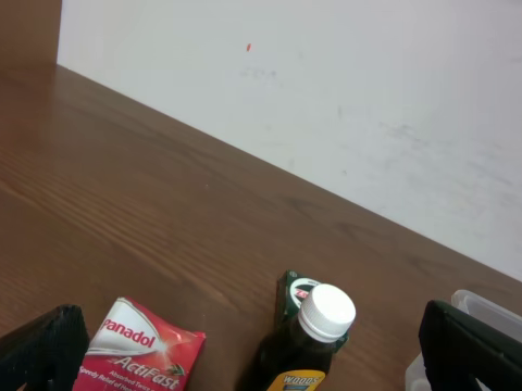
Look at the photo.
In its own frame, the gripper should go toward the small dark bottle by three centimetres right and eleven centimetres down.
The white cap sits twelve centimetres from the gripper's fingertips.
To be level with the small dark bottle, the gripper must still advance eight centimetres.
